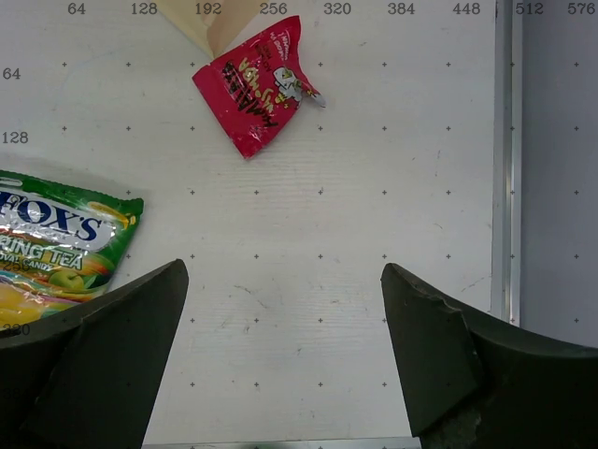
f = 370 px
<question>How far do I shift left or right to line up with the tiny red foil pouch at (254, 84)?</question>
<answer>left by 3.3 cm</answer>
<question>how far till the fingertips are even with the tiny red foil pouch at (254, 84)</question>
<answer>about 20.8 cm</answer>
